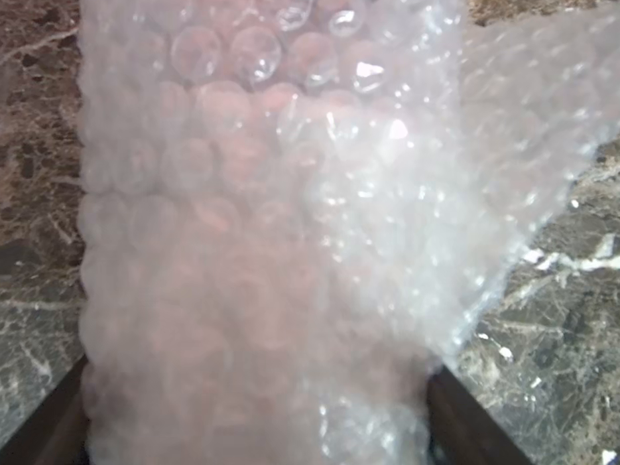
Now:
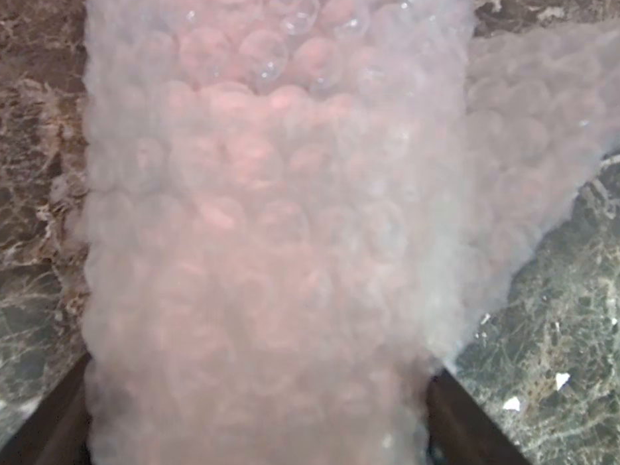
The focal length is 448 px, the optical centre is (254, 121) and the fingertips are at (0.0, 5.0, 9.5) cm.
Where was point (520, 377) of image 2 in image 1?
[566, 448]
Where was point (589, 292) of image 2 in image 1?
out of view
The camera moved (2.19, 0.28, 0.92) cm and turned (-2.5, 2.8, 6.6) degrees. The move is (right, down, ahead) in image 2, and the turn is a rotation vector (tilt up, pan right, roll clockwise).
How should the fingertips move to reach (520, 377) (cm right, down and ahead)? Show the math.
Match in image 1: (566, 448)
Lens distortion: small
Corrected for the turn = (566, 448) rotated by (2.5, -2.8, -6.6) degrees = (558, 375)
Disparity in x = 558 − 520 = 38 px
Pixels from centre = 558 − 254 = 304 px
Depth = (focal length × move right − pixels from centre × move ahead) / disparity = (448 × 2.19 − 304 × 0.92) / 38 = (981.12 − 279.68) / 38 = 701.44 / 38 = 18.5 cm
Right of the camera ≈ 11.1 cm
Down from the camera ≈ 10.0 cm
Offset = (right, down, depth) − fingertips = (11.1, 10.0, 18.5) − (0.0, 5.0, 9.5) = (11.1, 5.0, 9.0) cm
Would the fingertips close on that exact spot? no
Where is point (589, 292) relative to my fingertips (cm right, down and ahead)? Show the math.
Match in image 1: out of view, so can't triangulate
Estimated depth ≈ 20.3 cm
Right of the camera ≈ 15.3 cm
Down from the camera ≈ 7.3 cm
Offset = (right, down, depth) − fingertips = (15.3, 7.3, 20.3) − (0.0, 5.0, 9.5) = (15.3, 2.3, 10.8) cm
Would the fingertips close on that exact spot? no
